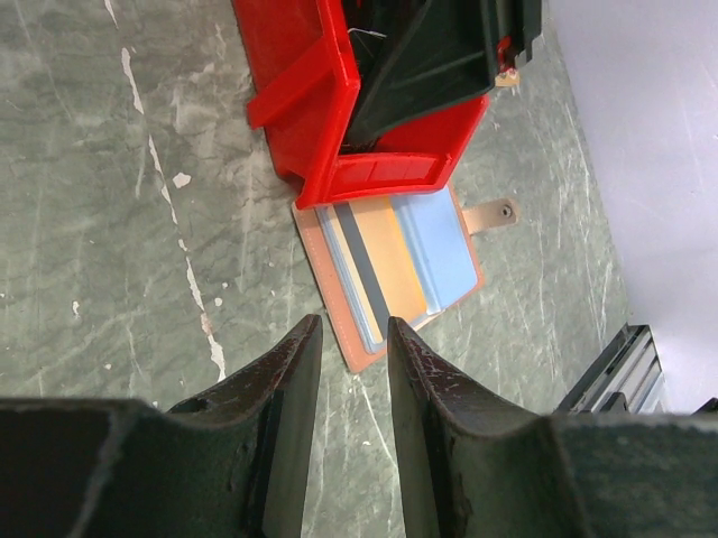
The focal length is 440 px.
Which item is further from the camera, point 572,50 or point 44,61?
point 572,50

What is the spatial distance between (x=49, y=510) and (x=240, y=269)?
7.68 inches

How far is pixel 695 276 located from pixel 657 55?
0.985 feet

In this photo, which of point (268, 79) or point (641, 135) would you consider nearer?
point (268, 79)

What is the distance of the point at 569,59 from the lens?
24.73 inches

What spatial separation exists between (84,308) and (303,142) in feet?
0.401

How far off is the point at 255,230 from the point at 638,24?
62.6 cm

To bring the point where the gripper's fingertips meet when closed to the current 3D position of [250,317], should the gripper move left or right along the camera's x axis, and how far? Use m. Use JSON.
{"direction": "left", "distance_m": 0.055}

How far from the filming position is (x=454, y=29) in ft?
0.673

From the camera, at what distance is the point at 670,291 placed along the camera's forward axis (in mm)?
628

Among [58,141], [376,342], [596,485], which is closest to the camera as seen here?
[596,485]

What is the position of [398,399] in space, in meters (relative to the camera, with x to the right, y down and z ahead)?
(0.010, 0.031, 0.106)

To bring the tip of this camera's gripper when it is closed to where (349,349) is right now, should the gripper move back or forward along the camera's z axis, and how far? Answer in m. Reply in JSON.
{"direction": "forward", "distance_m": 0.102}

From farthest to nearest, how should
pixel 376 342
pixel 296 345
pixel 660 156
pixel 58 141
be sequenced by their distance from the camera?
pixel 660 156 → pixel 376 342 → pixel 58 141 → pixel 296 345

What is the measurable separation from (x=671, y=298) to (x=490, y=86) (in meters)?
0.578

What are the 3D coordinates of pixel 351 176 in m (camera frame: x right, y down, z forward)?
(-0.003, -0.050, 0.230)

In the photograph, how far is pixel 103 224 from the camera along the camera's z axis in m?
0.181

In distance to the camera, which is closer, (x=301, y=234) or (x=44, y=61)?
(x=44, y=61)

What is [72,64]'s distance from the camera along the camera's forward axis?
18.3 centimetres

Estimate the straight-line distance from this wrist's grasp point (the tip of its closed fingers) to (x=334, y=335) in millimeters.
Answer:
105

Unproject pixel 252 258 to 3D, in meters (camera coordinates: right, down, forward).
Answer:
(-0.054, -0.007, 0.226)

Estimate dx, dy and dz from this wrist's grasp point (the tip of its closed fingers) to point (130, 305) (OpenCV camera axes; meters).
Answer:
(-0.097, -0.005, 0.034)

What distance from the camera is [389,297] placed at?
273 mm

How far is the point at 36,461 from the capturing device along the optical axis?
0.103 ft

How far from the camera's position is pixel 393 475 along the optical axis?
0.874ft

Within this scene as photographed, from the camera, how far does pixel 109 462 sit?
0.031 m

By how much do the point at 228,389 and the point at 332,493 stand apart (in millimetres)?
179
